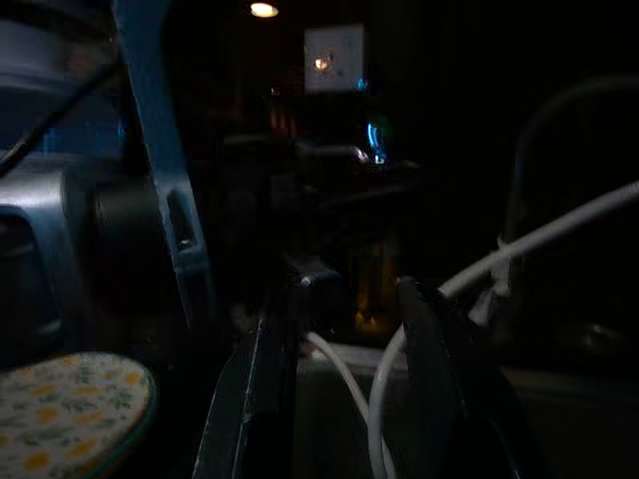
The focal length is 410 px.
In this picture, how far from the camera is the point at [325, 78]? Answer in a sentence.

Its depth is about 57.9 centimeters.

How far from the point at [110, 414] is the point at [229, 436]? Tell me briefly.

About 28.6 centimeters, straight-line.

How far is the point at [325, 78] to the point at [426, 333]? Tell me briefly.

About 54.9 centimeters.

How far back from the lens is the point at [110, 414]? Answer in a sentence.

The depth is 29.4 centimeters.

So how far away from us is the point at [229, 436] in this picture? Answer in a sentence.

That's 6.4 centimeters.

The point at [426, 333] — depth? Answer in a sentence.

It's about 8.6 centimeters away.

